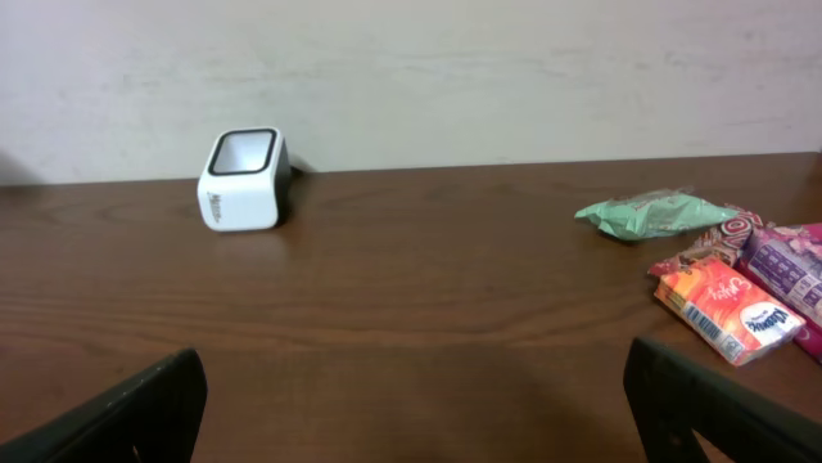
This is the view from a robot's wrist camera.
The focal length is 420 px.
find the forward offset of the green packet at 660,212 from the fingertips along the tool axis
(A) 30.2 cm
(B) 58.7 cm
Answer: A
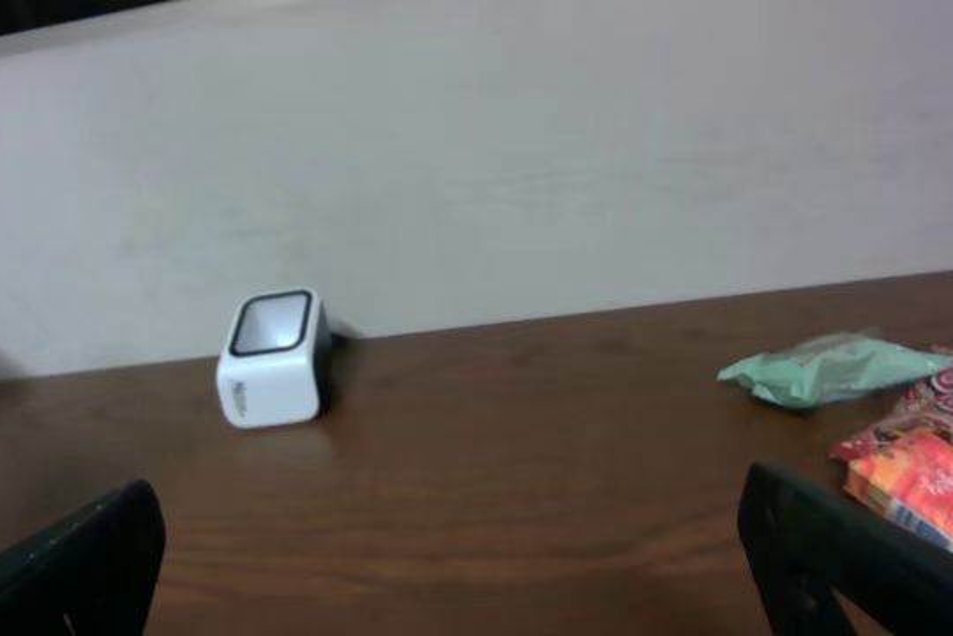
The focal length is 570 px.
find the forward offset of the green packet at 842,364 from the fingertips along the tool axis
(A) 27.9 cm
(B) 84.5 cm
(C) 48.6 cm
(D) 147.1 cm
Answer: A
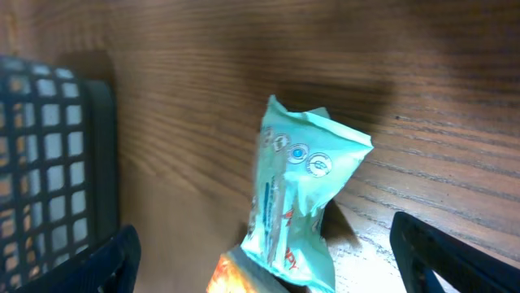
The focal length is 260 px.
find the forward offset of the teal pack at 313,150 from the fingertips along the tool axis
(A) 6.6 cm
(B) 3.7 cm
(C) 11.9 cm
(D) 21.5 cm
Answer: A
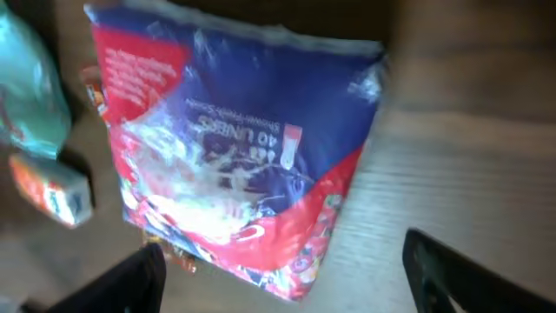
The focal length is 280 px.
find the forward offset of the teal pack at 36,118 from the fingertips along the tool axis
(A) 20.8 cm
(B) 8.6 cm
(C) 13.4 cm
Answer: C
